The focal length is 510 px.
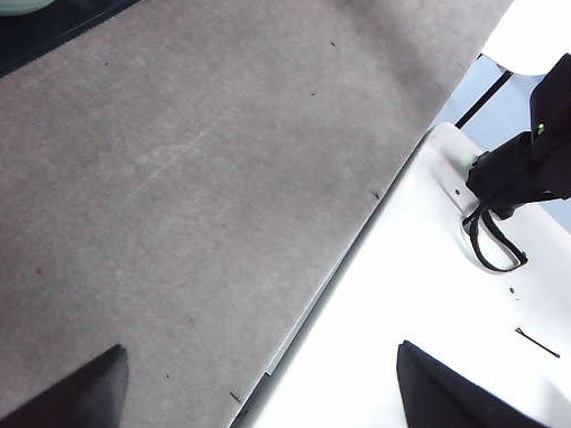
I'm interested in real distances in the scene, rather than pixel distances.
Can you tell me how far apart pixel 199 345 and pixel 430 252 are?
0.235m

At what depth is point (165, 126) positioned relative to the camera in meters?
0.371

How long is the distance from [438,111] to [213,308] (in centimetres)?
34.4

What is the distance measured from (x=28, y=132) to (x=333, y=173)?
0.236 metres

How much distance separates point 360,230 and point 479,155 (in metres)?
0.199

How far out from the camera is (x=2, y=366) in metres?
0.260

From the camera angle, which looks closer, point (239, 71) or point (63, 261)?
point (63, 261)

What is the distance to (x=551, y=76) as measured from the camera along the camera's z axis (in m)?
0.423

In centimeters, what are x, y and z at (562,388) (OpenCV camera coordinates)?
(25.3, 16.0, 47.3)

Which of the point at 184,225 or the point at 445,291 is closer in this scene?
the point at 184,225

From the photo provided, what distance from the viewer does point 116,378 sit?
109 millimetres

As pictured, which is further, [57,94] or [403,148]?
[403,148]

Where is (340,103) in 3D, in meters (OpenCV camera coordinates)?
(0.050, -0.102, 0.477)

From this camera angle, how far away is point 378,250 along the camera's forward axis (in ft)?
1.405

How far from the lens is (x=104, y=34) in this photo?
0.376m

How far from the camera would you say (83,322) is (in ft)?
0.950

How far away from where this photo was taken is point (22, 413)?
0.085 meters

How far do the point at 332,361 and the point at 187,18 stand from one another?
0.971 ft

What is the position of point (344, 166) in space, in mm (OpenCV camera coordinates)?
(52, -41, 447)

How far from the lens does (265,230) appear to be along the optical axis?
0.378m

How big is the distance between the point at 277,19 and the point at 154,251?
26.5cm

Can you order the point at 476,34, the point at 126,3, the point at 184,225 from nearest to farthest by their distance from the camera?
the point at 184,225, the point at 126,3, the point at 476,34

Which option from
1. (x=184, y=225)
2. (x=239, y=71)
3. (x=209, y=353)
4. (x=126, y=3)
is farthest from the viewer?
(x=239, y=71)
